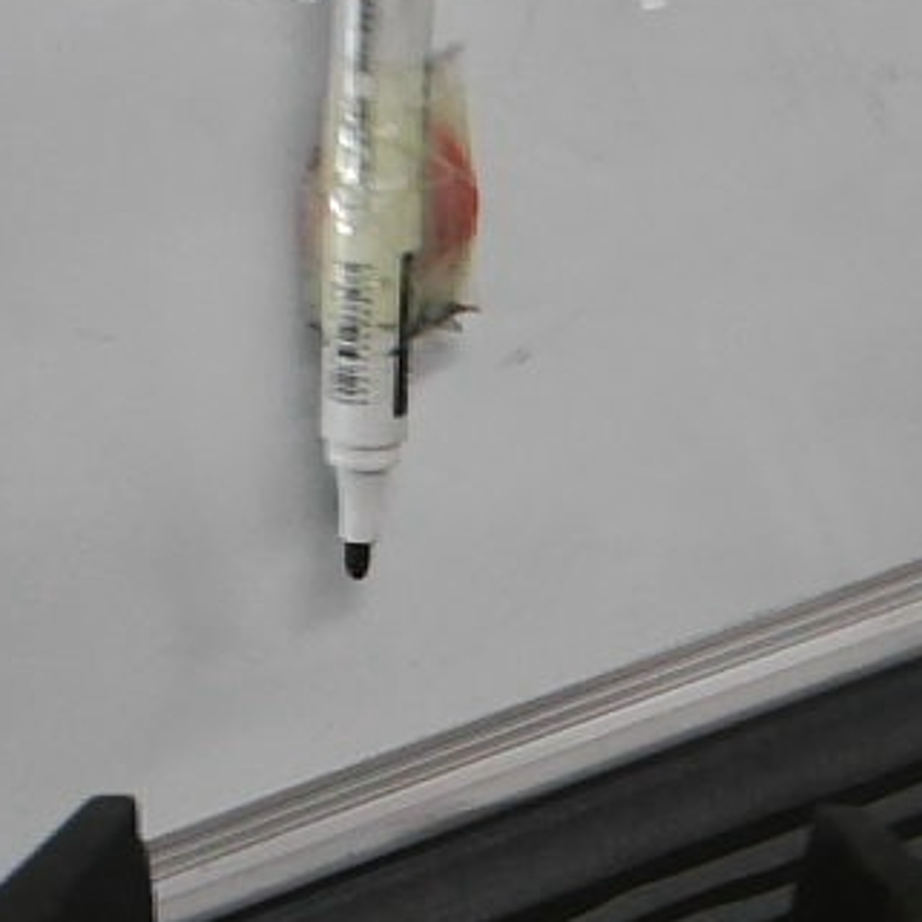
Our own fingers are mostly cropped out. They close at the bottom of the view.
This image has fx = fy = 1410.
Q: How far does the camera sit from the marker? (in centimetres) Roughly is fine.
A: 22 centimetres.
